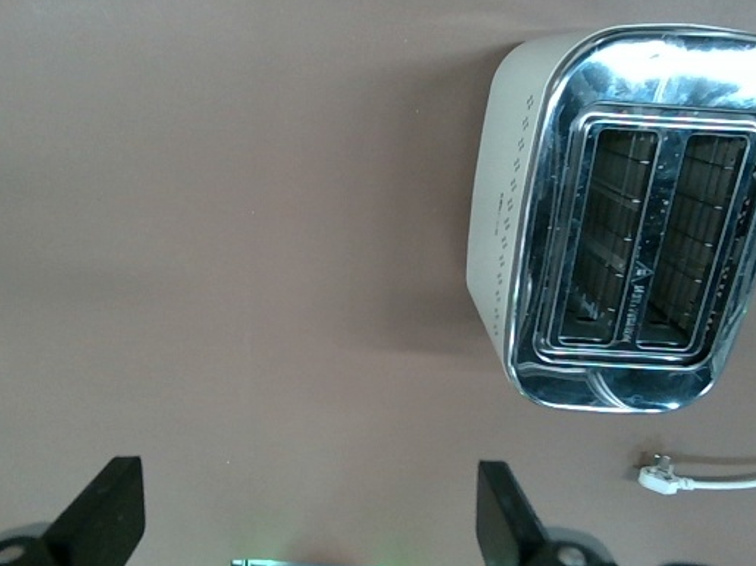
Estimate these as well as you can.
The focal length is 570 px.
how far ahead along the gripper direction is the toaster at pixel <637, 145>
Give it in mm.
Approx. 189 millimetres.

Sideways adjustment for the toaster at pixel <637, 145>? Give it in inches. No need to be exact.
7 inches to the right.

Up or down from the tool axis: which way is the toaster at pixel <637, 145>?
Up.

